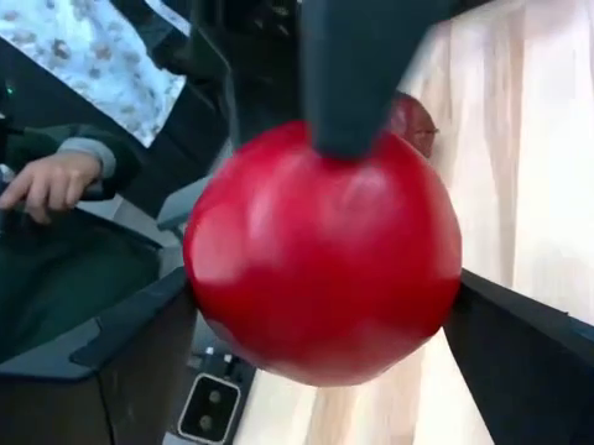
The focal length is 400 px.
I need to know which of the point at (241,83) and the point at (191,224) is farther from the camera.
point at (241,83)
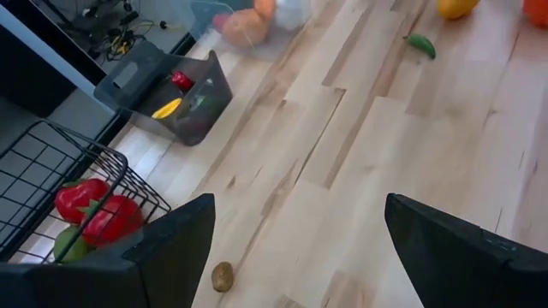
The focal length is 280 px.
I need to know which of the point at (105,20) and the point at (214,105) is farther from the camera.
point at (105,20)
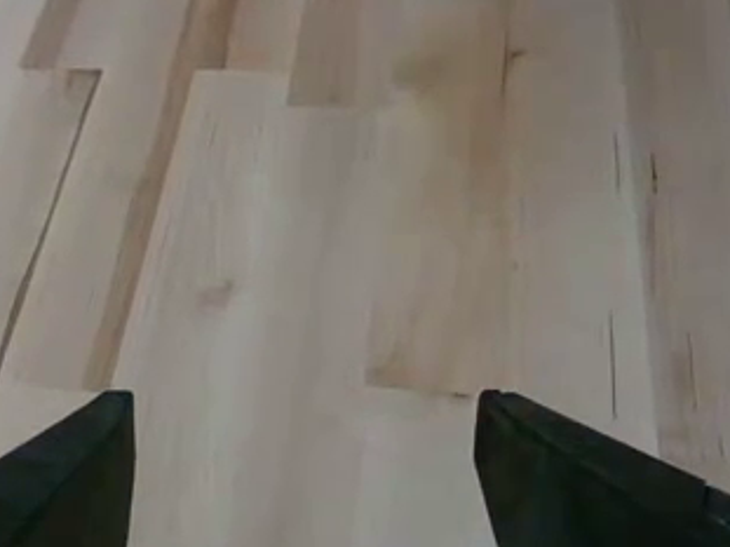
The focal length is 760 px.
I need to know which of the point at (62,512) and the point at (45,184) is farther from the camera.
point at (45,184)
